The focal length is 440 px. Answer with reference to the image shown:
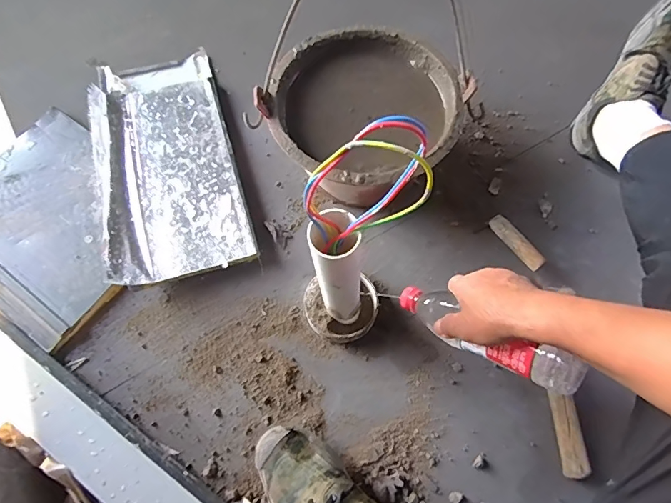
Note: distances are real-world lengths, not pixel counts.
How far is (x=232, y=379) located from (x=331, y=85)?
481mm

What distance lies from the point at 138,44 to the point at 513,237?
82.8 centimetres

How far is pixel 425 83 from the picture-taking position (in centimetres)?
69.5

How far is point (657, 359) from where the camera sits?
0.34 metres

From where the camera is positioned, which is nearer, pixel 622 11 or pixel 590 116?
pixel 590 116

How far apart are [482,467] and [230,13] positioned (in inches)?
38.33

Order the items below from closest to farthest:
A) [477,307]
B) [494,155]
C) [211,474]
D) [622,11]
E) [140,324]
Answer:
[477,307], [211,474], [140,324], [494,155], [622,11]

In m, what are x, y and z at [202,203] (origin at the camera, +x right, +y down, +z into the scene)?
(-0.223, -0.081, 0.732)

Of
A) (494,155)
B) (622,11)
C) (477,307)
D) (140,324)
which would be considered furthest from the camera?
(622,11)

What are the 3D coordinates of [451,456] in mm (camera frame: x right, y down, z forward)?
(167, 294, 629)

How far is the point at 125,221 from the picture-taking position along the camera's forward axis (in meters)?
0.71

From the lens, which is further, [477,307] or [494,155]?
[494,155]

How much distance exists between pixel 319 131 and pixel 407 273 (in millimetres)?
268

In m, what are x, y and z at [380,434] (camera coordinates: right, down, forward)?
(0.066, 0.267, 0.642)

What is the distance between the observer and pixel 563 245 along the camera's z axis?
0.73 metres

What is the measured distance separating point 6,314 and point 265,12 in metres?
0.74

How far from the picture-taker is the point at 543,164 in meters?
0.78

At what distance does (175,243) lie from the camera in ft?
2.30

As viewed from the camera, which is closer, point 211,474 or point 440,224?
point 211,474

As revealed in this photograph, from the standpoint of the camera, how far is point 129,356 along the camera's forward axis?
2.268 ft

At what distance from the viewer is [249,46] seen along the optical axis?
900 mm

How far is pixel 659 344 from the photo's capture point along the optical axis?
33.8 centimetres

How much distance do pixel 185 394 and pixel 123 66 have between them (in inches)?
26.18
